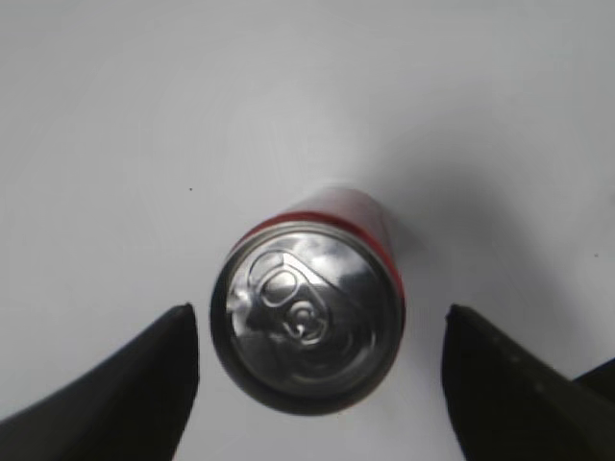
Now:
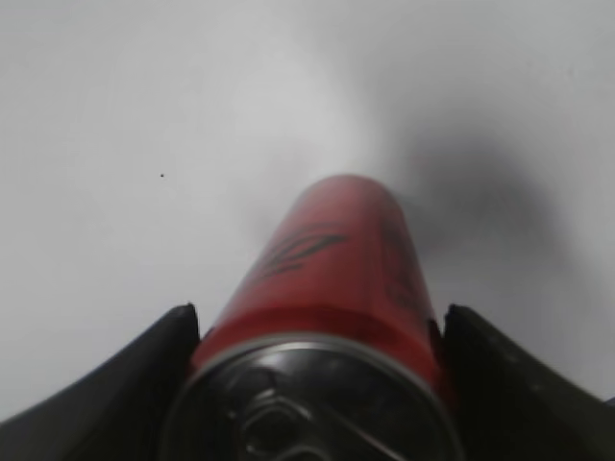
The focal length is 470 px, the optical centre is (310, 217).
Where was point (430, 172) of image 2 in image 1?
[402, 187]
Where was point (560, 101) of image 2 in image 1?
[497, 132]
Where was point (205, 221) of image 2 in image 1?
[225, 228]
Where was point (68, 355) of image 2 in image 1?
[104, 347]
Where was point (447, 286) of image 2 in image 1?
[419, 280]
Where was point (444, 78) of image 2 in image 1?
[409, 116]
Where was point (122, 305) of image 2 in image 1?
[154, 301]
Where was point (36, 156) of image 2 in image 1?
[94, 178]
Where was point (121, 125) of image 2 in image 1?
[164, 153]
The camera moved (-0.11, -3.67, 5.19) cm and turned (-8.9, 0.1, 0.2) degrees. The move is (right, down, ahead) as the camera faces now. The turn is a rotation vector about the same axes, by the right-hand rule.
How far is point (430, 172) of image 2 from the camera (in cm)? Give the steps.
Same point in image 1: (402, 187)
Lens distortion: small
Corrected for the turn = (402, 187) rotated by (8.9, -0.1, -0.2) degrees = (403, 112)
Disparity in y = 112 − 172 = -60 px
Pixels from centre = 112 − 217 = -105 px
Depth = (focal length × move down − pixels from centre × move ahead) / disparity = (470 × (-3.67) − (-105) × 5.19) / (-60) = (-1724.9 − (-544.95)) / (-60) = -1179.95 / (-60) = 19.7 cm
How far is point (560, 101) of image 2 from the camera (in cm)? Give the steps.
Same point in image 1: (497, 132)
Lens distortion: small
Corrected for the turn = (497, 132) rotated by (8.9, -0.1, -0.2) degrees = (503, 53)
Disparity in x = 503 − 560 = -57 px
Pixels from centre = 503 − 310 = 193 px
Depth = (focal length × move right − pixels from centre × move ahead) / disparity = (470 × (-0.11) − 193 × 5.19) / (-57) = (-51.7 − 1001.67) / (-57) = -1053.37 / (-57) = 18.5 cm
